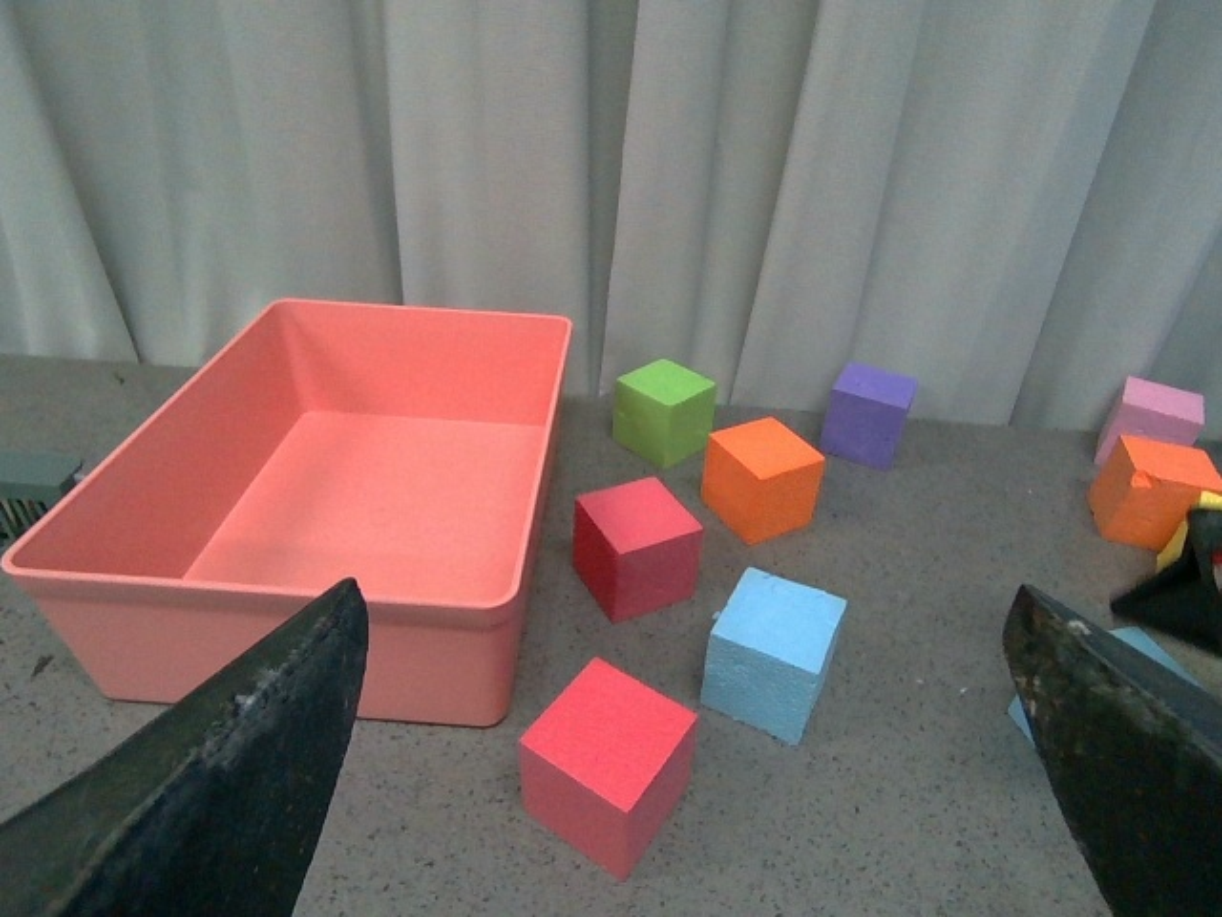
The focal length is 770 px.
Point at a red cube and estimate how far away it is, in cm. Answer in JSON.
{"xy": [638, 539], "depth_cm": 45.8}
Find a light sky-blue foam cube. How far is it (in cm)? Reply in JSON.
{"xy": [774, 635], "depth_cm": 39.7}
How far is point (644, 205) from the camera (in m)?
0.612
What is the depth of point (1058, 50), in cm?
54.5
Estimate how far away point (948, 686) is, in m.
0.451
